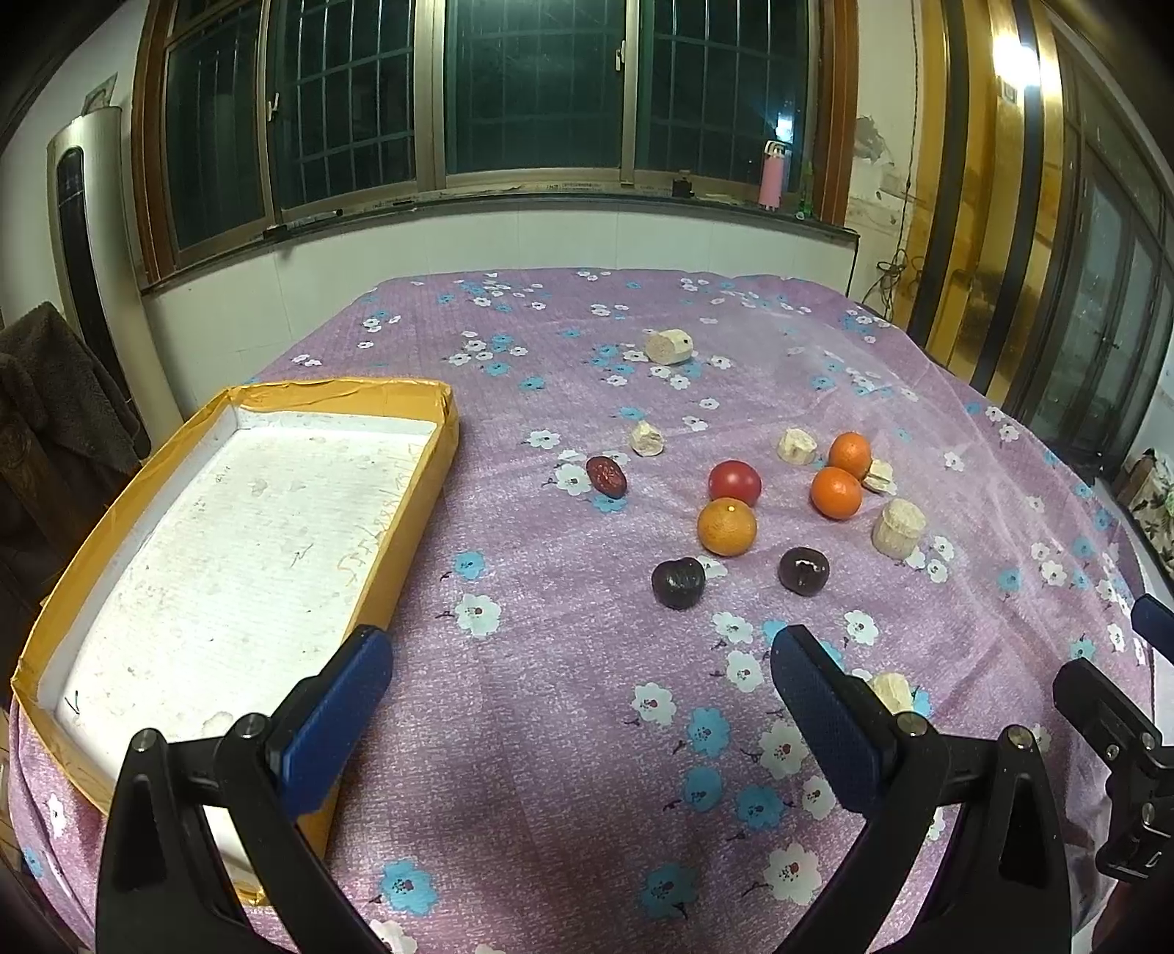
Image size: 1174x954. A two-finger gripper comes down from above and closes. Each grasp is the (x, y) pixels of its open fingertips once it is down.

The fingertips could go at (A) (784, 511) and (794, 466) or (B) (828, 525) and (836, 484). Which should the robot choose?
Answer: B

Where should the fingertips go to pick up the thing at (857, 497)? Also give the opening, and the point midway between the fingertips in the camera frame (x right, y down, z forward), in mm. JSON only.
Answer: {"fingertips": [[803, 476], [847, 534]], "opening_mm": 55, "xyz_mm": [150, 5, 254]}

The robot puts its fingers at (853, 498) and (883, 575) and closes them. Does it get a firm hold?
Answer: No

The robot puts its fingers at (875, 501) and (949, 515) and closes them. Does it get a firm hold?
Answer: No

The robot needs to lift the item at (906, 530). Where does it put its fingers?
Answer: [[883, 503], [900, 574]]

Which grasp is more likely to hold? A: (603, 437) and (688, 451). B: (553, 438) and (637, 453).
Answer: A

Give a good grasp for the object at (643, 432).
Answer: [[620, 462], [664, 429]]

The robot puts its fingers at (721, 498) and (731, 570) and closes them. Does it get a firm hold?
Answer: No

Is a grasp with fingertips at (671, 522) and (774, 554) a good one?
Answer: Yes

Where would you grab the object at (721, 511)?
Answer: [[682, 553], [759, 520]]

